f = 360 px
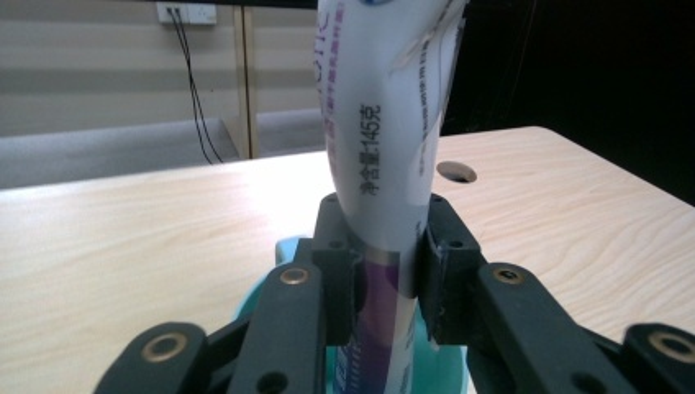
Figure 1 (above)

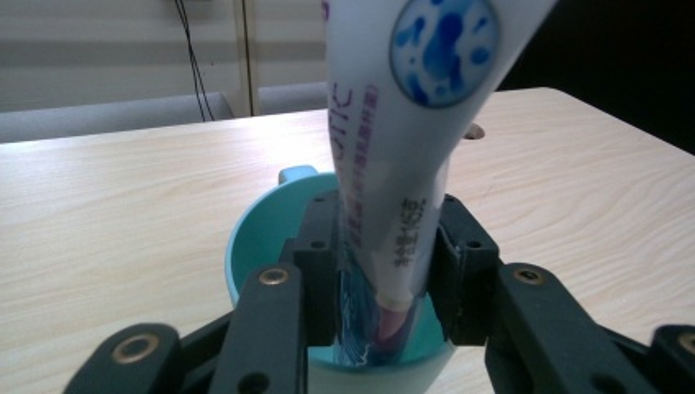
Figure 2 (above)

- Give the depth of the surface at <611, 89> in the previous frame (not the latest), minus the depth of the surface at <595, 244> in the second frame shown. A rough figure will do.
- 30 inches
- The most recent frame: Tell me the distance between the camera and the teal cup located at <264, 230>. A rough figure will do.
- 5 inches
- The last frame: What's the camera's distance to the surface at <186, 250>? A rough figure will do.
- 9 inches
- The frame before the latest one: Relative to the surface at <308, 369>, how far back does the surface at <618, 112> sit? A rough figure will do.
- 39 inches
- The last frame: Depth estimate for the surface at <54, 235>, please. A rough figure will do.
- 9 inches
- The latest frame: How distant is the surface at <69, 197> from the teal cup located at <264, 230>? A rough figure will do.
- 9 inches
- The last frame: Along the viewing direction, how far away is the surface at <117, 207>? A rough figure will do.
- 10 inches
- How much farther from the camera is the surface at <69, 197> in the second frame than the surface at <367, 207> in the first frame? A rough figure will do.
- 8 inches
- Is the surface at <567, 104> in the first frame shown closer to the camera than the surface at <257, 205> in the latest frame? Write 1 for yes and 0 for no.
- 0
